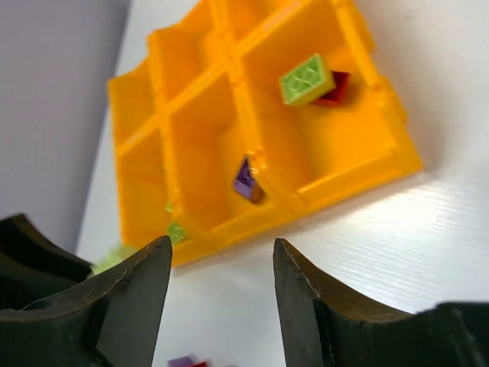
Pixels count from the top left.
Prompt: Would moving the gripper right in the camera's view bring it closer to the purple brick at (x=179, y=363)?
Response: No.

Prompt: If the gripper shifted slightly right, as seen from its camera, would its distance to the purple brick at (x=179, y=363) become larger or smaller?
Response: Larger.

